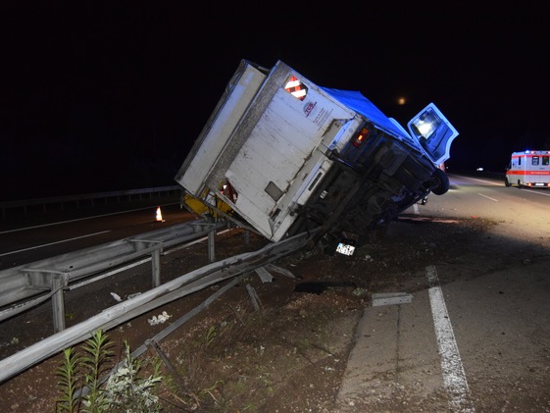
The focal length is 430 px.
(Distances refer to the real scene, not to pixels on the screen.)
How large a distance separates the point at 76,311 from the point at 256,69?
4.36m

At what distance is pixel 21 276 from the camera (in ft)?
11.9

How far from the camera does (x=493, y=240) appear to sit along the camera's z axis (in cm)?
959

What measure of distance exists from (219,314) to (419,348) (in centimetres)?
246

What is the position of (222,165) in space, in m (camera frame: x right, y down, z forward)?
(-0.84, -0.65, 6.81)

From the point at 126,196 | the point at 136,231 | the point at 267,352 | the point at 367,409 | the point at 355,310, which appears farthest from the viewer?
the point at 126,196

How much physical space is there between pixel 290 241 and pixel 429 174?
264 centimetres

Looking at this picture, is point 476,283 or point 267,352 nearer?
point 267,352

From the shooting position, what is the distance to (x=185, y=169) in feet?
23.8

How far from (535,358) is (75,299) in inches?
223

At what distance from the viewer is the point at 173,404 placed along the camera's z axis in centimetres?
338

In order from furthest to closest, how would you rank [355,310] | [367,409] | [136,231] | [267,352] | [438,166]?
[136,231], [438,166], [355,310], [267,352], [367,409]

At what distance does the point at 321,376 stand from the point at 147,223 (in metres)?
11.0

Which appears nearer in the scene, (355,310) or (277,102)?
(355,310)

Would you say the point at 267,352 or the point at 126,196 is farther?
the point at 126,196

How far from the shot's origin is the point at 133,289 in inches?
257

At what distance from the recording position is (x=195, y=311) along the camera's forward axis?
16.6 ft

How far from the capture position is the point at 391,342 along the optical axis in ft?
14.4

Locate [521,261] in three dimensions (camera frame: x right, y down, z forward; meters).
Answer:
(4.34, 0.97, 7.64)

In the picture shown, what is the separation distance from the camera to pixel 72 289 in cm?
651

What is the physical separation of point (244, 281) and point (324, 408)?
3.65 m

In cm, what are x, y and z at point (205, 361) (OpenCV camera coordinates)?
(-66, 147, 407)

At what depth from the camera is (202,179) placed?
6.99 m
